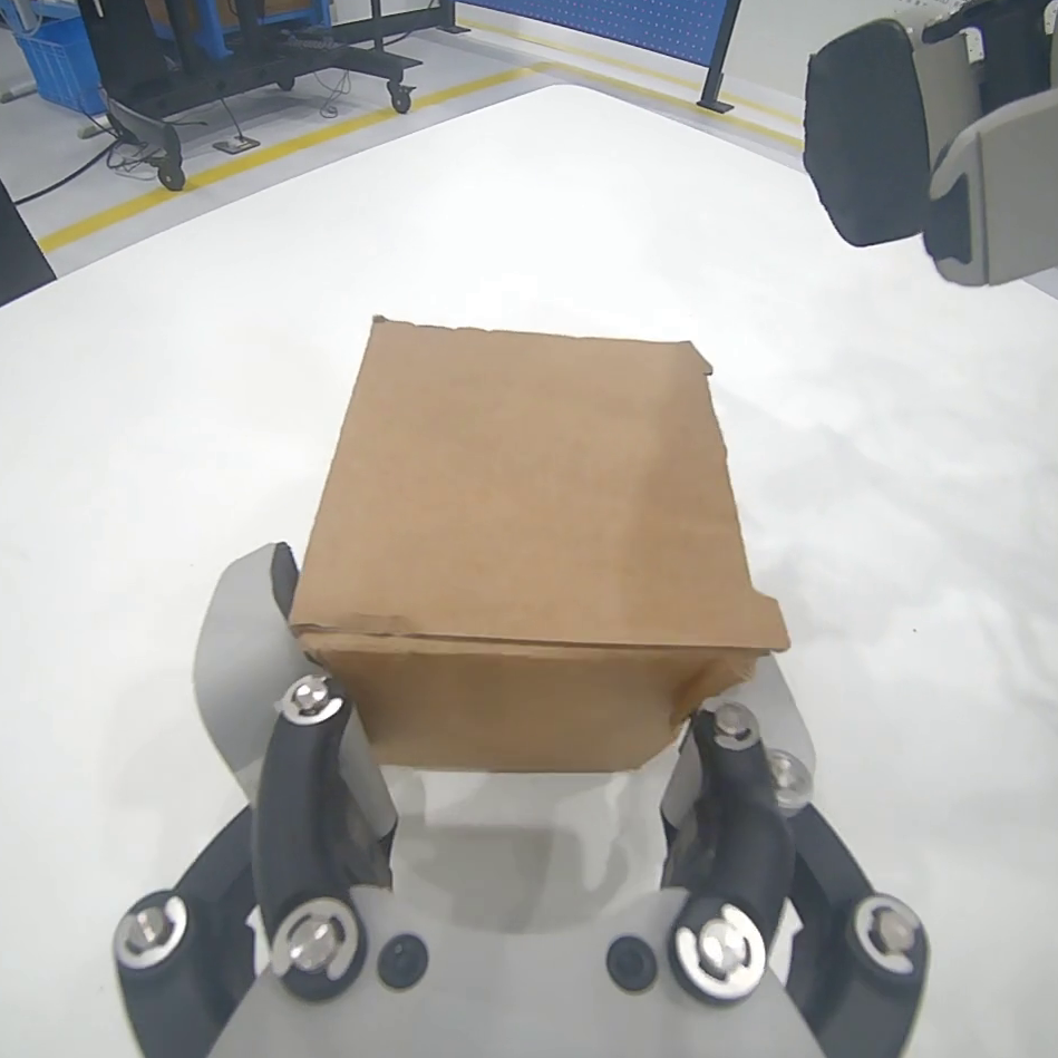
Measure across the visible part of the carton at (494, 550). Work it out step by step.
Real size ~ 7.8 cm
Opposite edges: (310, 537), (749, 570)
Size in pixels = sqrt((749 - 310)**2 + (570 - 537)**2) = 440 px
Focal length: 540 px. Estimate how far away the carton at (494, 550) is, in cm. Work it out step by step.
Distance from the camera = focal length * real size / size in pixels = 540 * 7.8 / 440 = 9.6 cm
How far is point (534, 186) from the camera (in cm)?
34.5
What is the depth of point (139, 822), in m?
0.132
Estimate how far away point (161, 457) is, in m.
0.193
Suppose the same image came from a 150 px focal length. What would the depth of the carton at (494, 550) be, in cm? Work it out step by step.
Distance from the camera = focal length * real size / size in pixels = 150 * 7.8 / 440 = 2.7 cm
